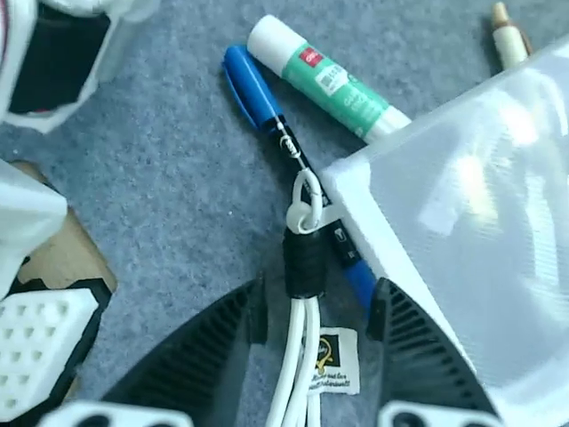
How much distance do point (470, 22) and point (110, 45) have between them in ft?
0.54

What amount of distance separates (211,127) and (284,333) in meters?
0.10

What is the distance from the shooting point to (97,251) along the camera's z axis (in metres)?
0.18

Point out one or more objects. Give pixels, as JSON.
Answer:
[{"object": "white zip cord", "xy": [311, 339]}]

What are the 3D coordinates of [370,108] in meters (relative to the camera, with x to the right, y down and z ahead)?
(0.032, -0.045, 0.172)

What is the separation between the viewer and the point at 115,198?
187 mm

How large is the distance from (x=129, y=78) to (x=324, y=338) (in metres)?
0.15

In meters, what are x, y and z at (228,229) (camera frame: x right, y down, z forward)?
(-0.030, 0.007, 0.184)

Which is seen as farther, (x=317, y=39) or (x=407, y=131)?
(x=317, y=39)

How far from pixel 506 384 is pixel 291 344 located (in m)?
0.09

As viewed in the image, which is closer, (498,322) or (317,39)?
(498,322)

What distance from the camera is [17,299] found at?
0.538 ft

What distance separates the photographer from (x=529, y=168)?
17.4 centimetres

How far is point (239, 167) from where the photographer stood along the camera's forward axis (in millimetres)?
188

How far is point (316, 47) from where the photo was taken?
194 mm

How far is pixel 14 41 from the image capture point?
93 mm

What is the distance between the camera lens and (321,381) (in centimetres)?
17.3
